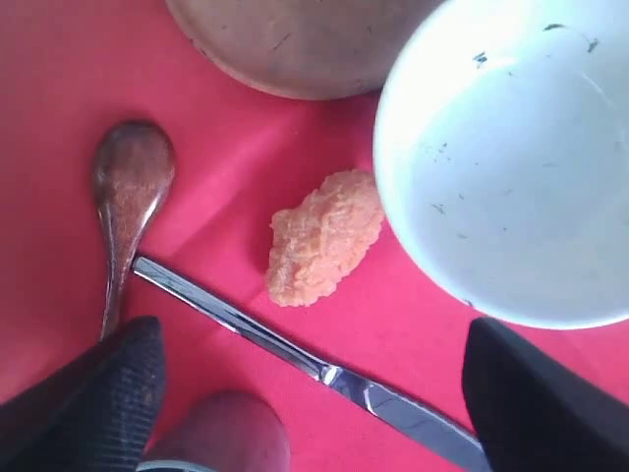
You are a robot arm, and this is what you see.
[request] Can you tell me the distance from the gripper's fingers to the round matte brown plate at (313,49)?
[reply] It measures 148 mm.
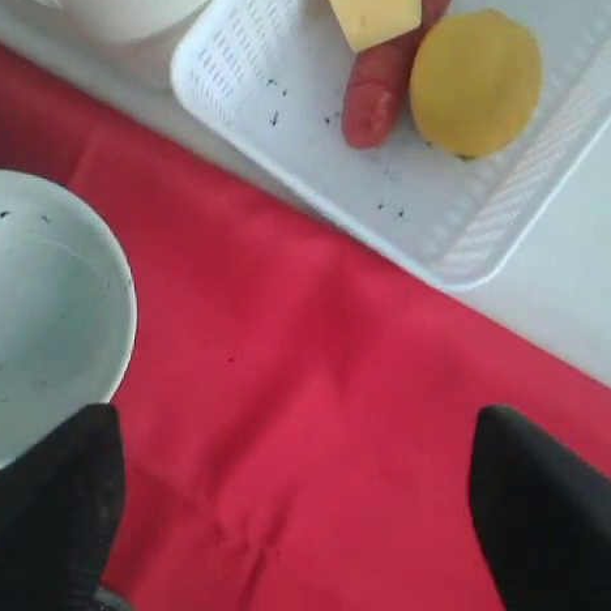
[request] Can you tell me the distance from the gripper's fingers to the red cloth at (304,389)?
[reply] It measures 196 mm.
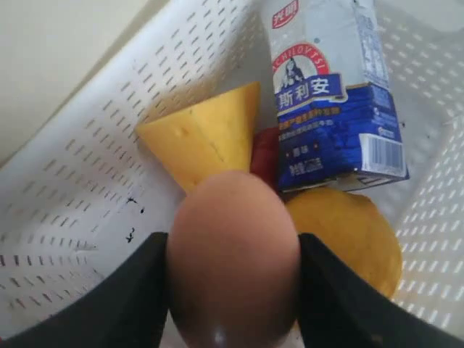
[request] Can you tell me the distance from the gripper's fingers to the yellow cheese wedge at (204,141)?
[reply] It measures 57 mm.
